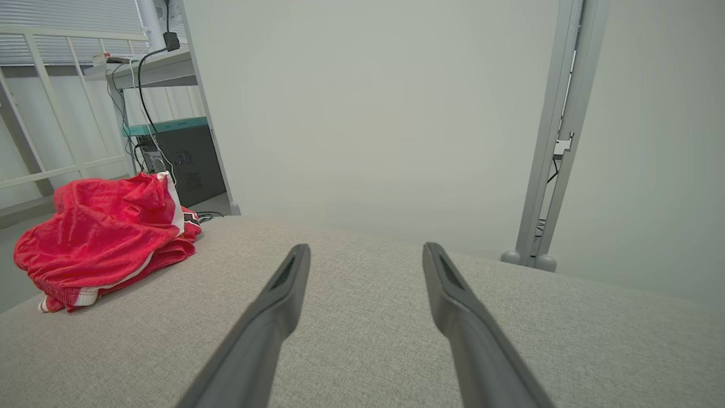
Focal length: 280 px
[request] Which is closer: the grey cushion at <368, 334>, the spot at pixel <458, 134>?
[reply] The grey cushion at <368, 334> sits closer.
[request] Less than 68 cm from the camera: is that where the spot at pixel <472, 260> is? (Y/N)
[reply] Y
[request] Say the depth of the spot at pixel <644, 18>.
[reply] 40.1 cm.
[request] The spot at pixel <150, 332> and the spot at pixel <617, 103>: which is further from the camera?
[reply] The more distant is the spot at pixel <617, 103>.
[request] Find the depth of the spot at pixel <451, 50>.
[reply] Maybe 54.3 cm.
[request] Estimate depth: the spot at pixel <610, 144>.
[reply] Roughly 48.7 cm.
